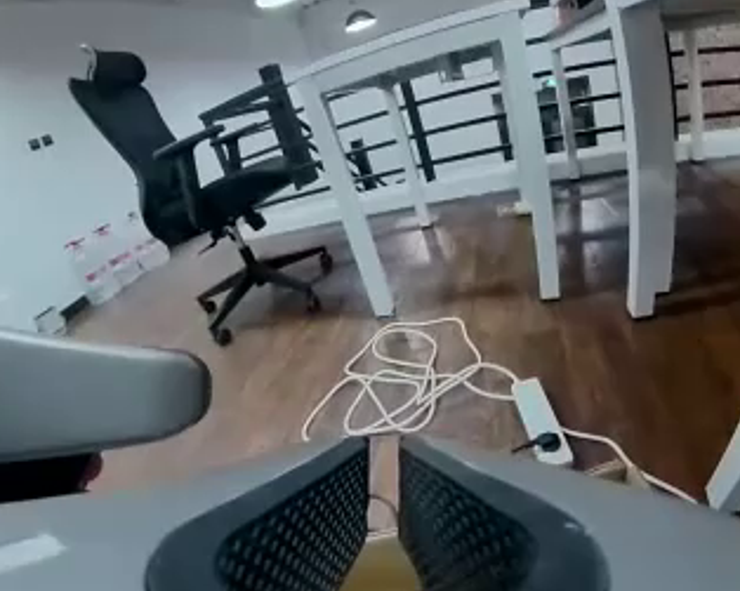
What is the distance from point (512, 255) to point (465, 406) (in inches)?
26.45

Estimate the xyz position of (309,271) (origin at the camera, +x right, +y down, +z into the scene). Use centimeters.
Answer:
(-27.9, -10.8, 162.7)

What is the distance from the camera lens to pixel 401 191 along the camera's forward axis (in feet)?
6.73

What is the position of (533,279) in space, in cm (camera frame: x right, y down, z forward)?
(50.5, -4.6, 102.9)

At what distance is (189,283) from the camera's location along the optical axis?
2114 mm

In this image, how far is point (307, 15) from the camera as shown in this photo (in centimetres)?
492.5

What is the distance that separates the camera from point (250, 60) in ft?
13.84

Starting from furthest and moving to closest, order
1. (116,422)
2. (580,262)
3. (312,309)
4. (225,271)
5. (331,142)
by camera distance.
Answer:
1. (225,271)
2. (312,309)
3. (580,262)
4. (331,142)
5. (116,422)

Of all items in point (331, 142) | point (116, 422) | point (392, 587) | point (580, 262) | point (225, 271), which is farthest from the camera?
point (225, 271)

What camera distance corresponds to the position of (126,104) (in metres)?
1.10

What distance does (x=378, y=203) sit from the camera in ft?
7.00

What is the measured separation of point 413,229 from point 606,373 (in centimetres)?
119.3

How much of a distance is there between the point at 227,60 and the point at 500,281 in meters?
4.63

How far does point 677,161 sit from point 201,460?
7.922 feet

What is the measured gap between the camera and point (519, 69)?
625mm

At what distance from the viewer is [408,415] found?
0.75 meters

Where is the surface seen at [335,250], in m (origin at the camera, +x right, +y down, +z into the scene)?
(-0.174, -0.226, 1.773)

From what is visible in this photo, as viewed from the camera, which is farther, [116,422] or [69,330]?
[69,330]

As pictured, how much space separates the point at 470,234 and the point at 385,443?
101.8cm

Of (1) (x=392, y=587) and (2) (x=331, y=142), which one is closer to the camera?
(1) (x=392, y=587)

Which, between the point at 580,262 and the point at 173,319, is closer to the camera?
the point at 580,262

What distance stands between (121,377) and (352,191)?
907 mm

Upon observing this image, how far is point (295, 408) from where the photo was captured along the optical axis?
89.3 centimetres
